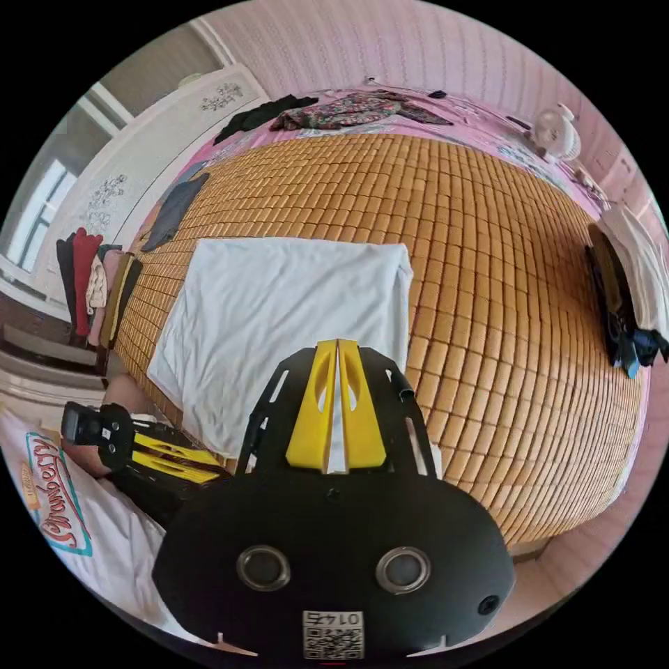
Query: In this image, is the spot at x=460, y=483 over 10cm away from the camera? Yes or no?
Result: yes
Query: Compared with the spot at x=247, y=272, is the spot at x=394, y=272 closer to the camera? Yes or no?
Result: yes
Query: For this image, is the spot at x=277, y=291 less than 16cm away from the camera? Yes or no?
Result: no
